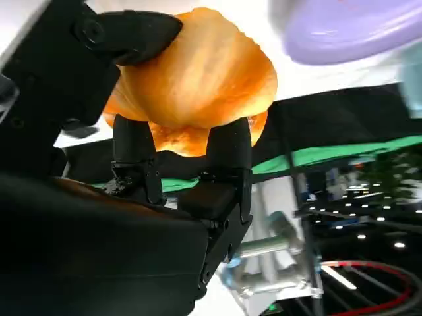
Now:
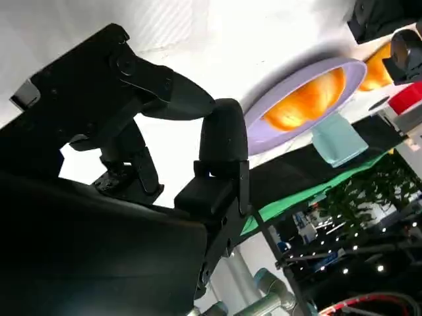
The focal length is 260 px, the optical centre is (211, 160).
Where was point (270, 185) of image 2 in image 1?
[316, 127]
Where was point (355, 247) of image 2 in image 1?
[381, 218]
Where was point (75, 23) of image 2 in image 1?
out of view
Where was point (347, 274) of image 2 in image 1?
[362, 239]
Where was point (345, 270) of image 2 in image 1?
[361, 236]
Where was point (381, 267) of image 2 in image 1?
[400, 244]
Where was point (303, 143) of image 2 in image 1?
[381, 79]
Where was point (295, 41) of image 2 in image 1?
out of view
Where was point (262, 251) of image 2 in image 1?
[284, 195]
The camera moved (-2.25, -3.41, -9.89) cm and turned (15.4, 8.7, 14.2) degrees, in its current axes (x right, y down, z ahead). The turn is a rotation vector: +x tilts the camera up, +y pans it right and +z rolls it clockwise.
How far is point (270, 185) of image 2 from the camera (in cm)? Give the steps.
In image 1: (316, 127)
Lens distortion: small
Corrected for the turn = (316, 127) rotated by (-15.4, -8.7, -14.2) degrees = (270, 178)
Shift in y = 178 - 185 = -7 px, too small to triangulate
Depth ≈ 94.3 cm
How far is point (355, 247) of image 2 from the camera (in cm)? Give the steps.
In image 1: (381, 218)
Lens distortion: small
Corrected for the turn = (381, 218) rotated by (-15.4, -8.7, -14.2) degrees = (357, 248)
Shift in x = 357 - 355 = 2 px, too small to triangulate
Depth ≈ 446.7 cm
